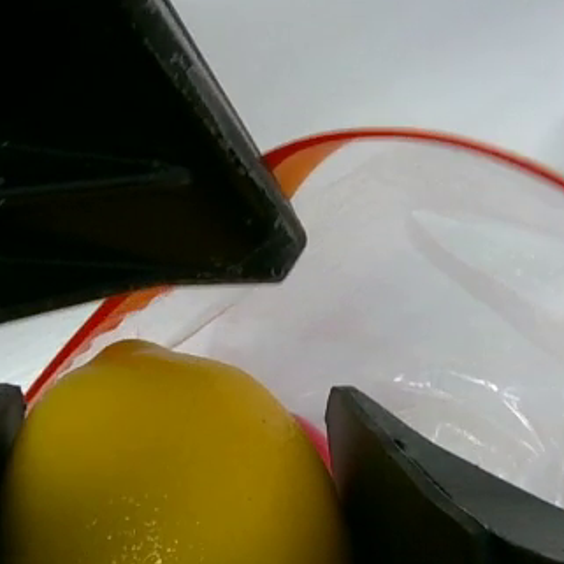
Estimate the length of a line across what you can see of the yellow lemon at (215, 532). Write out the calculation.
Actual span ≈ 5.3 cm
Opposite edges: (2, 532), (343, 532)
Span in the image = 343 - 2 = 341 px
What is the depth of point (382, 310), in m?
0.369
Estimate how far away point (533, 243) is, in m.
0.370
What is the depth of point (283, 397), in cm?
35.9
